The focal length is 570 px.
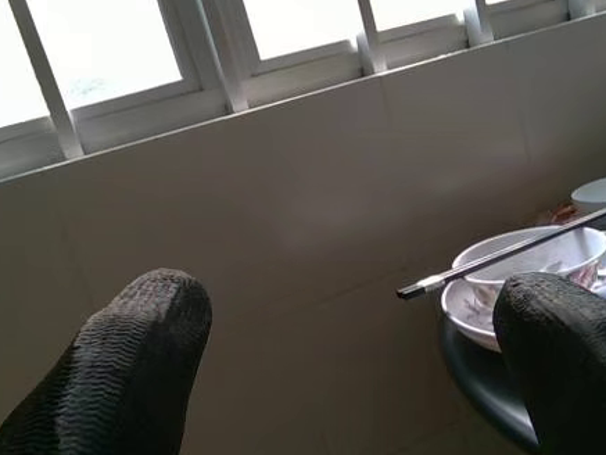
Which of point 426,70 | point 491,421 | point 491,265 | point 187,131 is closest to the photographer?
point 491,421

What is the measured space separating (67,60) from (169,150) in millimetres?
168

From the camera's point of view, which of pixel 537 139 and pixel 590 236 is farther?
pixel 537 139

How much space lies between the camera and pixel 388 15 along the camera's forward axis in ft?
2.495

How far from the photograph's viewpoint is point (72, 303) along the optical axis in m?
0.565

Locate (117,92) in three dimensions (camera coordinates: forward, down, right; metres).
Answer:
(0.646, -0.154, -0.211)

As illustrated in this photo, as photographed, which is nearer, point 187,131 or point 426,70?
point 187,131

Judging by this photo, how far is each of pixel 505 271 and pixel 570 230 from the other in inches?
2.90

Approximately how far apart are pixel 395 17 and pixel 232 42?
0.789 feet

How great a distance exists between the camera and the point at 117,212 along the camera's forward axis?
0.570m

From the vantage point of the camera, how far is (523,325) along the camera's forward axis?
0.088 m

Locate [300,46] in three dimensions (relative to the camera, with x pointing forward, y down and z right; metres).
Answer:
(0.717, -0.230, -0.004)

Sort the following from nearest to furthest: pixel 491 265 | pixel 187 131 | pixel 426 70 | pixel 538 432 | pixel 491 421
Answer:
pixel 538 432 < pixel 491 421 < pixel 491 265 < pixel 187 131 < pixel 426 70

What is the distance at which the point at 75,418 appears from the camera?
6.2cm

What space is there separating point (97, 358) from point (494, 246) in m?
0.536

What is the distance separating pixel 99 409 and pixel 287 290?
0.585m

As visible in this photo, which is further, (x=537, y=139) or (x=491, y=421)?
(x=537, y=139)

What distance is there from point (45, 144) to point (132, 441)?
2.016 feet

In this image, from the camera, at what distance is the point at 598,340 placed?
7.2 cm

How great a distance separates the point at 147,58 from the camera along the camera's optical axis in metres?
0.653

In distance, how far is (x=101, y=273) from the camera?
0.572 m

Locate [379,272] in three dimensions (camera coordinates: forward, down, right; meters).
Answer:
(0.686, 0.055, 0.093)

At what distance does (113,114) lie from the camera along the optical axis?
63.6 centimetres
